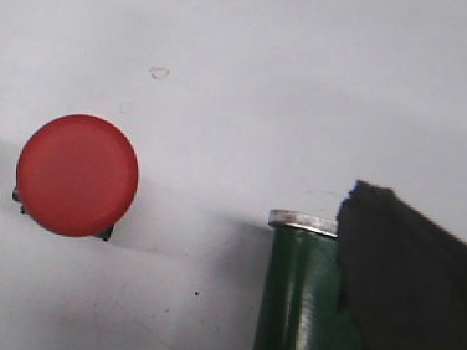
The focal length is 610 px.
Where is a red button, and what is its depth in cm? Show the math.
Pixel: (78, 164)
Opposite edges: (16, 176), (137, 176)
Apparent size = 137 - 16 = 121 px
Physical size: about 3.8 cm
Depth = focal length * physical size / apparent size = 610 * 3.8 / 121 = 19.2 cm
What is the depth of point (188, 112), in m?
0.282
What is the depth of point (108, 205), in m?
0.191
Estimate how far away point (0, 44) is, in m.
0.276
